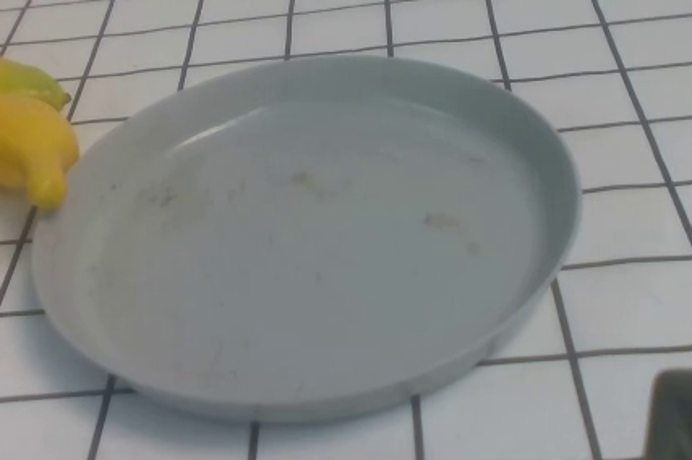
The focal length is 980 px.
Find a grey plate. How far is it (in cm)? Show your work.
Location: (308, 238)
Endpoints: (36, 238), (571, 238)
Size in pixels = 571 − 36 = 535 px
Physical size ≈ 18.6 cm
Distance from the camera = focal length × physical size / size in pixels = 980 × 18.6 / 535 = 34.1 cm
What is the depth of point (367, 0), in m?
0.497
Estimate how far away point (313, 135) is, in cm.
40.7
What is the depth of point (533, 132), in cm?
36.8
